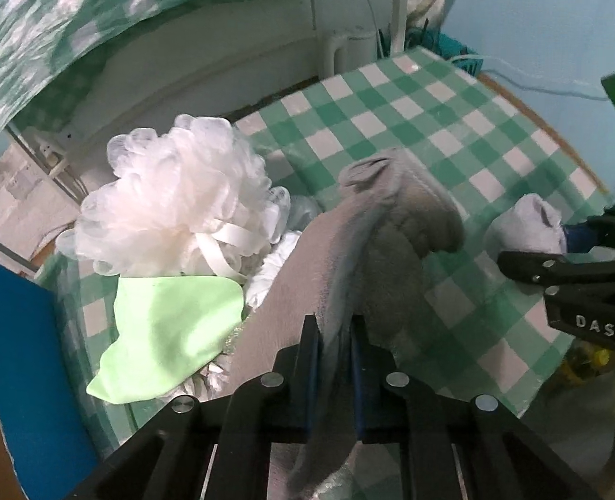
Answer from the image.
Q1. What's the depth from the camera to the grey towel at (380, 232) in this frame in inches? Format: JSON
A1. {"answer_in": 5.4}

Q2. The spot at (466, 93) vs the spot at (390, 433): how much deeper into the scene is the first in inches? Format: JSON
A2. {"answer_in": 8.6}

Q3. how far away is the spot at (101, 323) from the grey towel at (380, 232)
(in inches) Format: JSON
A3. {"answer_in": 10.3}

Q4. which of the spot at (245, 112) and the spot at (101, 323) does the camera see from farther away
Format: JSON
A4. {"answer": "spot at (245, 112)"}

